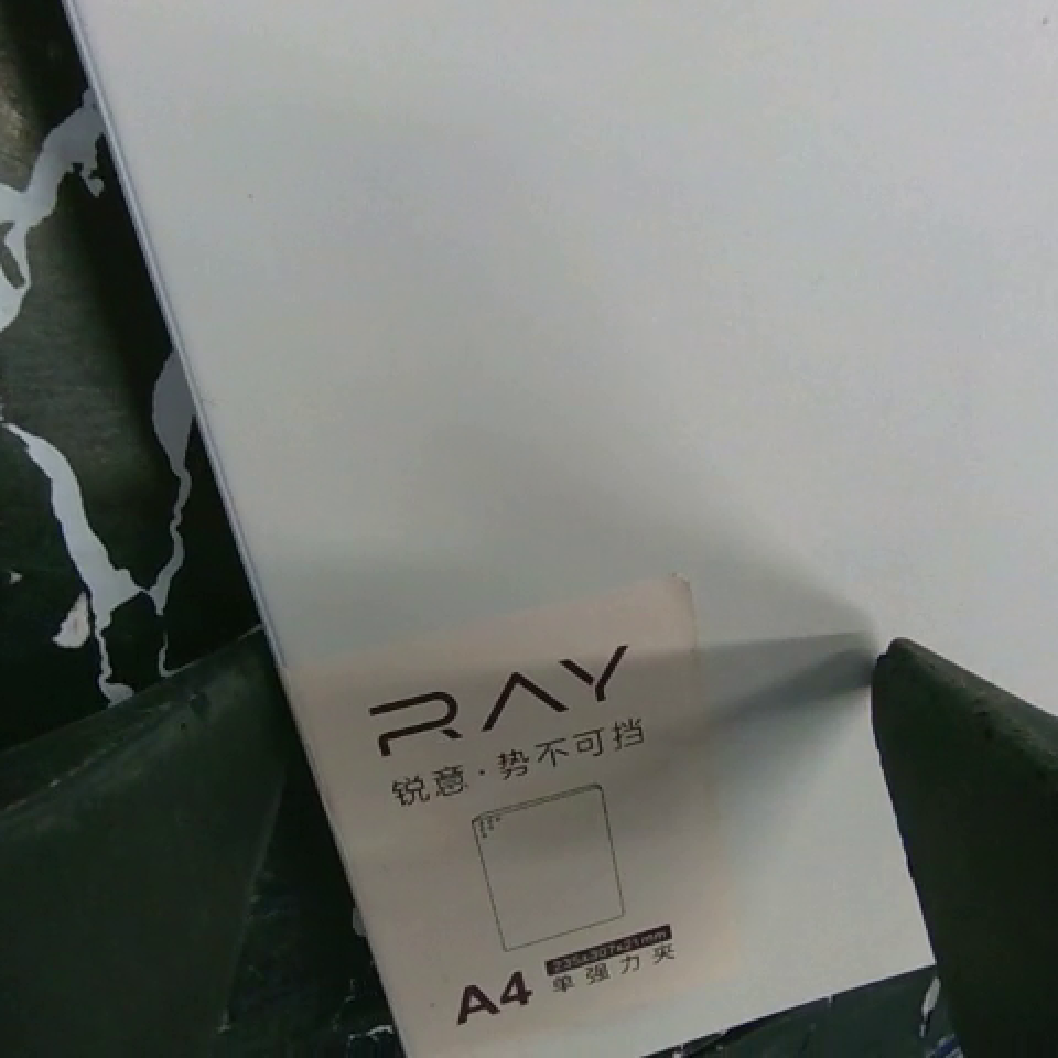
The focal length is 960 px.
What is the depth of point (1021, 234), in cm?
13.4
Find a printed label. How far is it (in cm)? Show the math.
Position in the image: (510, 732)
Edges: (349, 872), (710, 780)
Size in the image = sqrt((710 - 349)^2 + (872 - 780)^2) = 373 px
Real size: about 5.4 cm
Depth = focal length * real size / size in the image = 960 * 5.4 / 373 = 13.9 cm
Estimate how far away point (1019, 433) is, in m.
0.14
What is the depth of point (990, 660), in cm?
15.1
